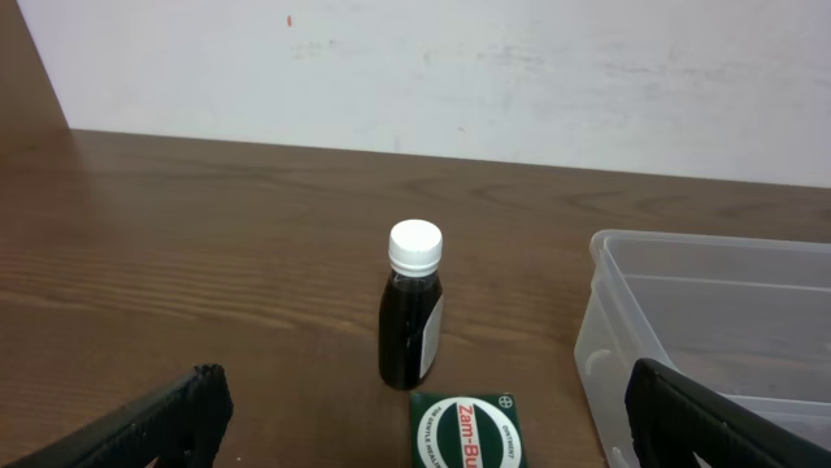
Question: From the tips of the fingers, how far is it to the container at pixel x=710, y=304?
[A] 46 centimetres
[B] 30 centimetres
Answer: [B] 30 centimetres

Question: Do we move right or left to line up with the green Zam-Buk box at pixel x=465, y=436?
[A] right
[B] left
Answer: [A] right

Question: How far should the end effector advance along its axis to be level with the dark bottle at pixel x=413, y=299?
[A] 4 centimetres
[B] 13 centimetres
[C] 26 centimetres
[D] 7 centimetres
Answer: [B] 13 centimetres

